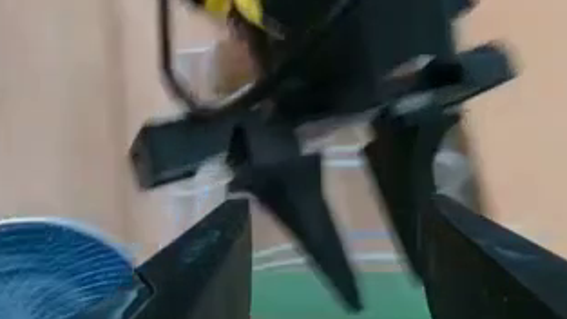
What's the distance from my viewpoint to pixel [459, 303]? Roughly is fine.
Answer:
~3 in
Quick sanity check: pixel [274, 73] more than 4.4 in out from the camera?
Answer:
Yep
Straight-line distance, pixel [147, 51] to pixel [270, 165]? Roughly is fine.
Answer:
~14 in
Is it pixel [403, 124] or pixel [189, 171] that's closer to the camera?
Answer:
Pixel [189, 171]
